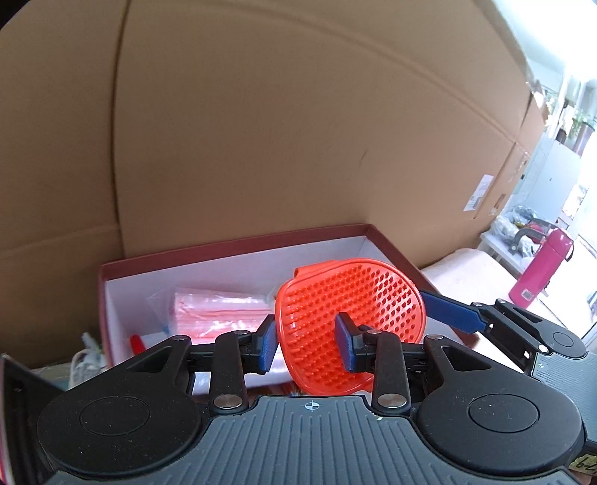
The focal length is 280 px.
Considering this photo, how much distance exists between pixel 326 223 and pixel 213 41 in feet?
0.656

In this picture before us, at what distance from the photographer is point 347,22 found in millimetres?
146

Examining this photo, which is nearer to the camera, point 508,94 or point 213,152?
point 213,152

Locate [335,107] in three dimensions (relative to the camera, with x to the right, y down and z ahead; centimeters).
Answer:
(2.0, -11.2, 19.4)

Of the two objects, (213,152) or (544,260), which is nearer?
(213,152)

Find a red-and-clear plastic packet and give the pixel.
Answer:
[220, 310]

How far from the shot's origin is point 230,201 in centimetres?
20.2

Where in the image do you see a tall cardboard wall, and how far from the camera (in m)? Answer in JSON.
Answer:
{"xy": [299, 131], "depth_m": 0.192}

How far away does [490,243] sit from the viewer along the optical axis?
2.305ft

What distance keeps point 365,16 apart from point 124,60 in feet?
0.543

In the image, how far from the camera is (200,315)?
7.88 inches

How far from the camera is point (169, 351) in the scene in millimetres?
82

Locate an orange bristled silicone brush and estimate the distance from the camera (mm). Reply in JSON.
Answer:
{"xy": [373, 299], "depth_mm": 157}

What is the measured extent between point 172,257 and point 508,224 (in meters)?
0.913

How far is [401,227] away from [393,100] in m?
0.197

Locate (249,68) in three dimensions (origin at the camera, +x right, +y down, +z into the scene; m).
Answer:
(-0.037, -0.113, 0.141)

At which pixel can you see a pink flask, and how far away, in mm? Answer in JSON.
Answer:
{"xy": [541, 269], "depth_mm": 421}

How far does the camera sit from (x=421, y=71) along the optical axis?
207 mm

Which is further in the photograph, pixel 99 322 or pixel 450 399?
pixel 99 322

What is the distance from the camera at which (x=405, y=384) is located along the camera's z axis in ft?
0.216

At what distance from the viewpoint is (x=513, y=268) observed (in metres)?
0.638
